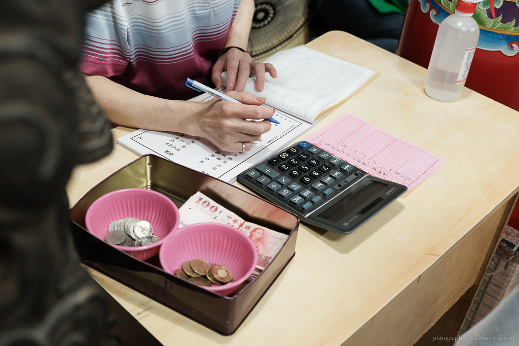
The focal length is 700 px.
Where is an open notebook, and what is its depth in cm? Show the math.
Pixel: (283, 94)
Edges: (138, 152), (364, 67)
Apparent size = √((364 - 138)² + (152 - 67)²) = 241 px
True size ≈ 35.1 cm
Distance = focal length × true size / apparent size = 700 × 35.1 / 241 = 102.0 cm
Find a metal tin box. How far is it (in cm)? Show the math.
Pixel: (152, 270)
Edges: (76, 204), (275, 276)
Apparent size = √((275 - 76)² + (276 - 204)²) = 212 px
True size ≈ 22.5 cm
Distance = focal length × true size / apparent size = 700 × 22.5 / 212 = 74.3 cm
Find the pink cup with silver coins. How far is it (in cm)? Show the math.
Pixel: (136, 211)
Edges: (87, 212), (177, 223)
Apparent size = √((177 - 87)² + (223 - 212)²) = 91 px
True size ≈ 10.3 cm
Distance = focal length × true size / apparent size = 700 × 10.3 / 91 = 79.2 cm
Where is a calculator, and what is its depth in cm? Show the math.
Pixel: (320, 188)
Edges: (242, 172), (388, 203)
Apparent size = √((388 - 242)² + (203 - 172)²) = 149 px
True size ≈ 18.2 cm
Distance = focal length × true size / apparent size = 700 × 18.2 / 149 = 85.5 cm
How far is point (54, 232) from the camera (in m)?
0.500
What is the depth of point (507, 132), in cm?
101.4
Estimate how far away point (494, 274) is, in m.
1.146
